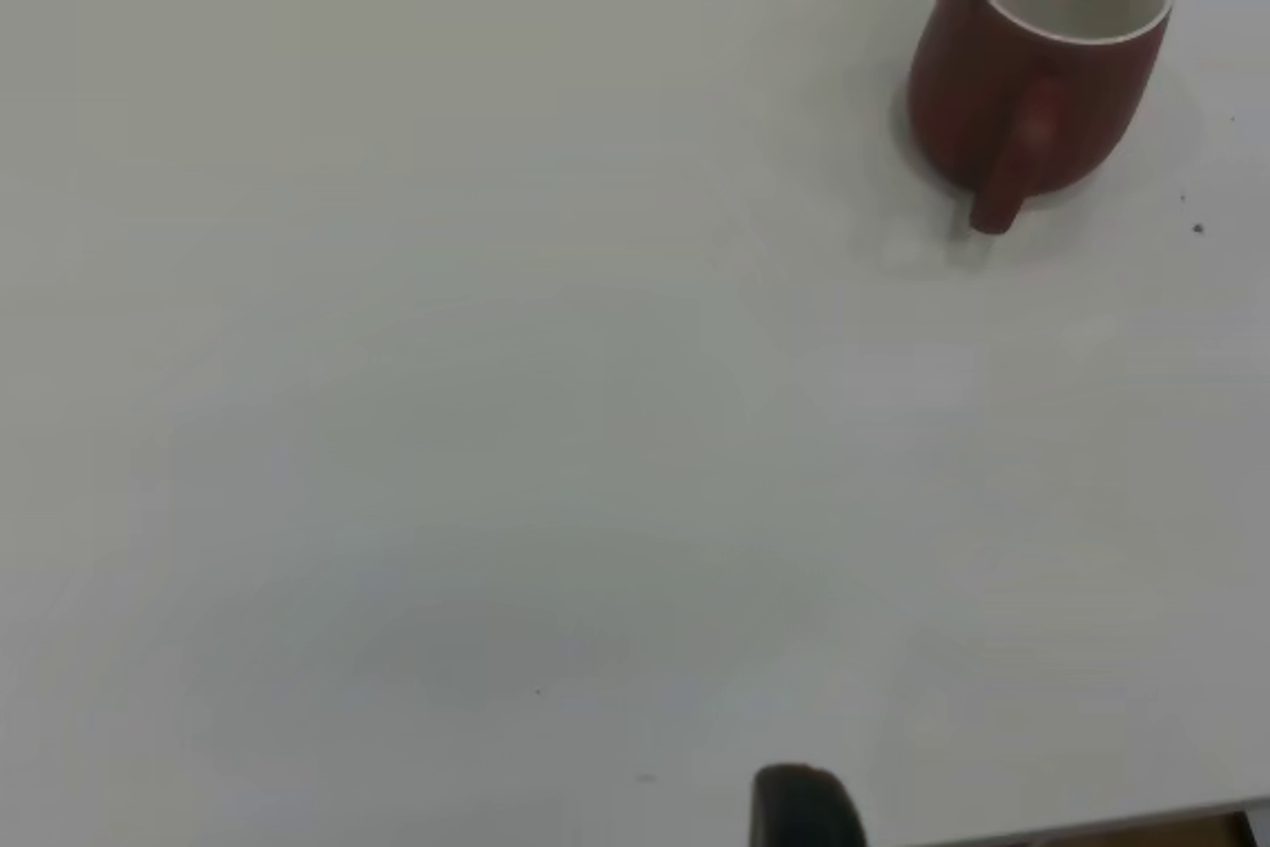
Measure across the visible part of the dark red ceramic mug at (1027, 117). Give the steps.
Actual size ≈ 8.7 cm
Edges: (910, 117), (1130, 117)
Size in the image = 1130 - 910 = 220 px
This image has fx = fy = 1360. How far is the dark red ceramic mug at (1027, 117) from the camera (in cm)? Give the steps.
Distance from the camera = focal length · actual size / size in the image = 1360 · 8.7 / 220 = 53.8 cm
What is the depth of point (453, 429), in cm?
52.5
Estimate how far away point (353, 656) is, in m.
0.48
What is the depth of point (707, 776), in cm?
46.8
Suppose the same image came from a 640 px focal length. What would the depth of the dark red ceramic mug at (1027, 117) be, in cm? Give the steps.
Distance from the camera = focal length · actual size / size in the image = 640 · 8.7 / 220 = 25.3 cm
